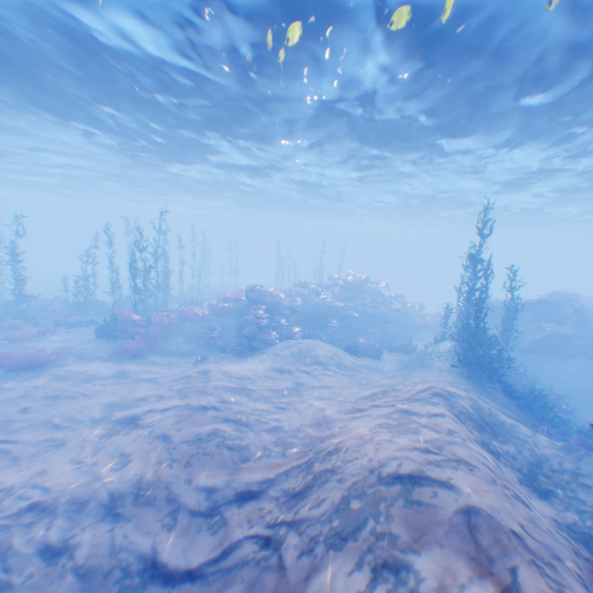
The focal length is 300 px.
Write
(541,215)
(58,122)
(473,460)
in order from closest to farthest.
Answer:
(473,460), (58,122), (541,215)

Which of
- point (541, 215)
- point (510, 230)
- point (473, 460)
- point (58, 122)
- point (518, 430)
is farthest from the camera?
point (510, 230)

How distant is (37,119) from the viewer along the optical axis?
57.4 feet

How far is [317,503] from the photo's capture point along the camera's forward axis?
4387 mm

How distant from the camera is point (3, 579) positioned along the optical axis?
4602mm

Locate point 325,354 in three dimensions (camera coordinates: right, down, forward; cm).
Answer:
(147, 291, 1490)

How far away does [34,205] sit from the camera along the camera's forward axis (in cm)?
6850

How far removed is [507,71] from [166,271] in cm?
2325

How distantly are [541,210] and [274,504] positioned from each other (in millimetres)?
40533

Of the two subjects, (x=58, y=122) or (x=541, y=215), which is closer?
(x=58, y=122)

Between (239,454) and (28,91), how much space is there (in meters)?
19.0

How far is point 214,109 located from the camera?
14.5 m

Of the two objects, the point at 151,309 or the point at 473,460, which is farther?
the point at 151,309

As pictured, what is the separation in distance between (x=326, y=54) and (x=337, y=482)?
12.2 meters

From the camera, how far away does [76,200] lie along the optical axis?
5412 cm

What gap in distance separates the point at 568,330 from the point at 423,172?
1401cm

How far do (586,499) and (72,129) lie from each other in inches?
1089

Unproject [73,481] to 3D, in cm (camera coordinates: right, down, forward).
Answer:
(-489, 406, 651)

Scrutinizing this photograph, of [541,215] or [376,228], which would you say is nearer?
[541,215]

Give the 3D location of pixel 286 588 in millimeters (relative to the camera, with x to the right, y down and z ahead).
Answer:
(-113, 3405, 3453)

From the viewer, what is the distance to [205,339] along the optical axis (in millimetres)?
17453

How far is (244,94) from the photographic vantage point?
42.4 ft

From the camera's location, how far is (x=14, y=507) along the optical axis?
19.6ft
